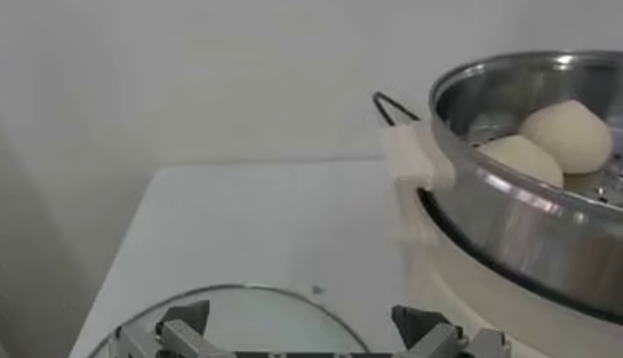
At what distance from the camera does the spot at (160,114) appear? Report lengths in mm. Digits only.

664

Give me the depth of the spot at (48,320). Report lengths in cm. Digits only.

87.2

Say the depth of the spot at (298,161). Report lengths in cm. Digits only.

71.5

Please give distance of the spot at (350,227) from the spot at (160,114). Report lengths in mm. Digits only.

327

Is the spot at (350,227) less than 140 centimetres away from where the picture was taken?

Yes.

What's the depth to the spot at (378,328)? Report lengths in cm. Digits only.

44.7

